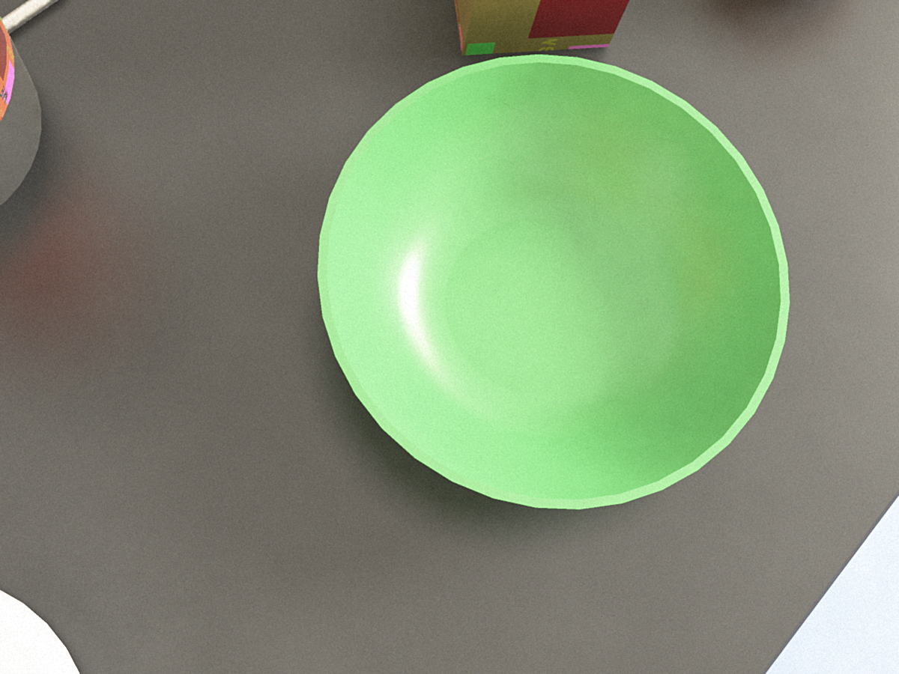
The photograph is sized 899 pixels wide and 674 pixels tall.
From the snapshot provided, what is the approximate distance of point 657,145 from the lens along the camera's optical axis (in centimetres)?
42.4

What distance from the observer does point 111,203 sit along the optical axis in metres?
0.426

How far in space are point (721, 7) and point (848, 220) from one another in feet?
0.331

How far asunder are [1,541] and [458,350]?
0.168 metres

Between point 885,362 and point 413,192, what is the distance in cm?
18.9

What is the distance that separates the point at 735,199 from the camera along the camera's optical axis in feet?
1.353

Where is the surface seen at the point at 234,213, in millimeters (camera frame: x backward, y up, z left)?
(-429, 45, 79)

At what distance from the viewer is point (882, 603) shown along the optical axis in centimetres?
108.7

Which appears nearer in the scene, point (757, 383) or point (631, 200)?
point (757, 383)

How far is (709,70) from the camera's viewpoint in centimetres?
46.6

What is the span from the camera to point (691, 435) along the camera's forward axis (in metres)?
0.392

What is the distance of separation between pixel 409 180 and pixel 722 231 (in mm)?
113

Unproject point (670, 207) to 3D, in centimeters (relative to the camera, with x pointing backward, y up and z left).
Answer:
(-42.9, 4.8, -8.1)

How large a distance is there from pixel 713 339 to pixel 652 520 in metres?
0.068

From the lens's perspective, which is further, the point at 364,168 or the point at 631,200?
the point at 631,200

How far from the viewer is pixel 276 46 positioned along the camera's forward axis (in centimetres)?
44.9

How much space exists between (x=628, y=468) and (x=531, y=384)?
0.050 meters

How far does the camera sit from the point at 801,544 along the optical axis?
0.418 m

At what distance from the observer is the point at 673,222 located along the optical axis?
429mm

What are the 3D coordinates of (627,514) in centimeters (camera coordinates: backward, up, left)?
(-41.5, -6.3, -6.3)

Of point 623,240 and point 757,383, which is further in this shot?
point 623,240
